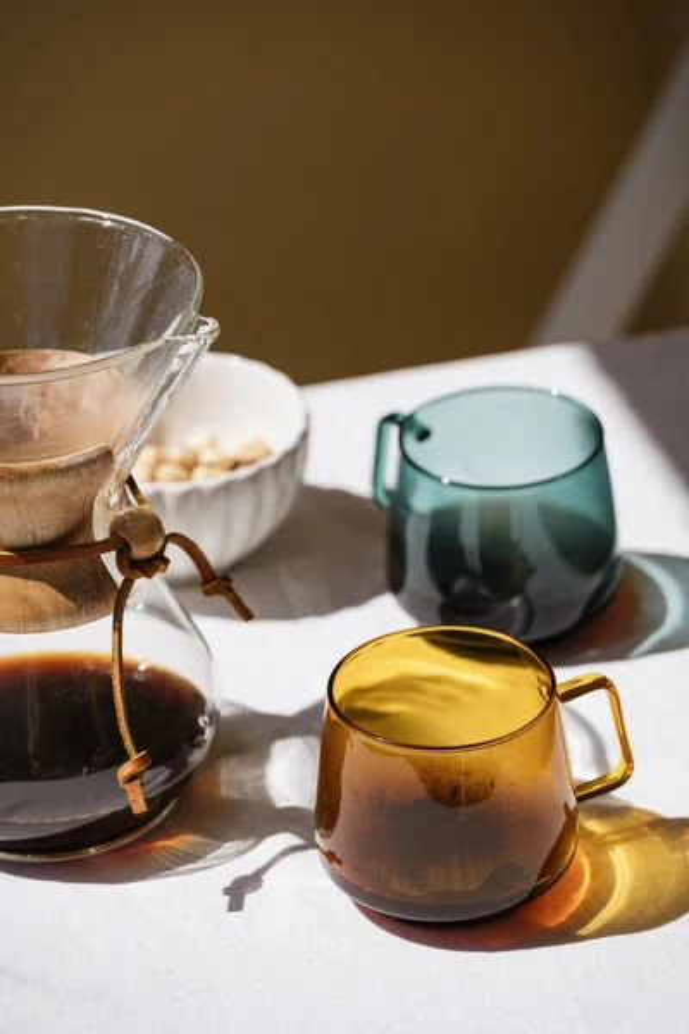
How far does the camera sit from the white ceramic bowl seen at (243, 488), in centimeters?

around 104.4 centimeters

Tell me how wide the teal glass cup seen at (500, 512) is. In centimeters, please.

around 9.8 centimeters

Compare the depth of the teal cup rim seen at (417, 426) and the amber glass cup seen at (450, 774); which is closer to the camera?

the amber glass cup

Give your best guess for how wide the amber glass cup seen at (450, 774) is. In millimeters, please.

around 91 millimeters

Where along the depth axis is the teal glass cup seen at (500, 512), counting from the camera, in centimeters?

around 97.0 centimeters

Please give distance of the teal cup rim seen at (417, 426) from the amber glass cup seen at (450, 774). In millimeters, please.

around 256 millimeters

